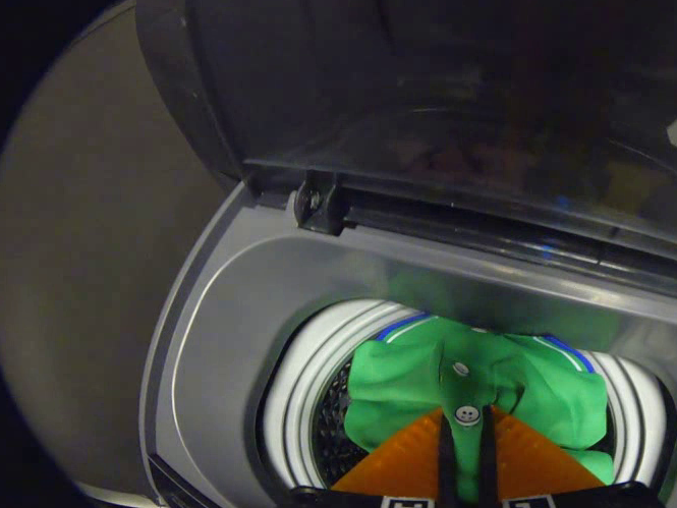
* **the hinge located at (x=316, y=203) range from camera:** 21.0 cm.
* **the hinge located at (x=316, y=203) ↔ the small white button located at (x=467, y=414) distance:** 16.1 cm.
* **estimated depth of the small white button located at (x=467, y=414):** 11.8 cm.
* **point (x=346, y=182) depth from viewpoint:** 19.1 cm.
